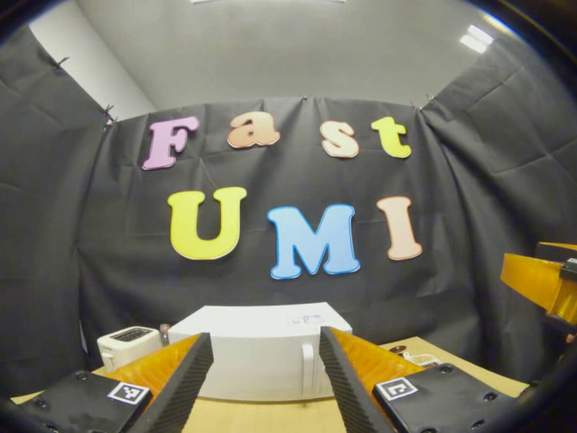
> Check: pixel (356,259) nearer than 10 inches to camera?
no
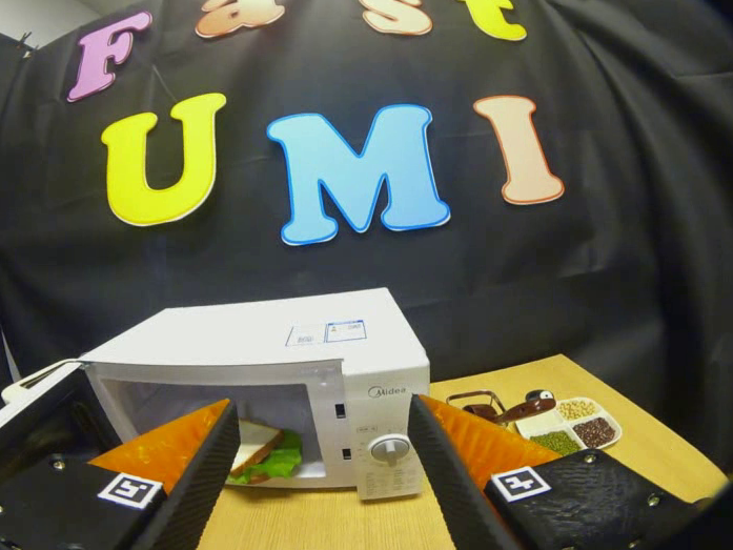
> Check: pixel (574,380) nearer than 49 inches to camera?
yes
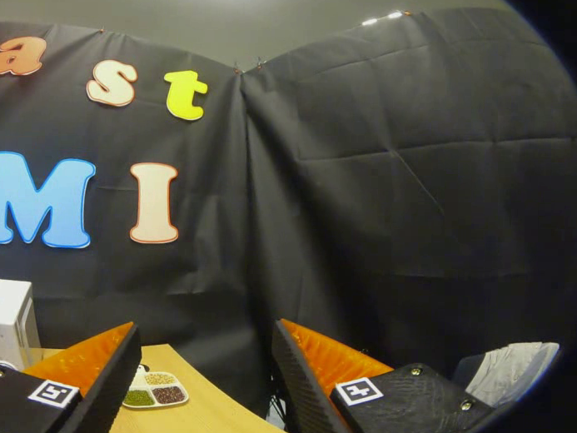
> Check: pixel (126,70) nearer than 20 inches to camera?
no
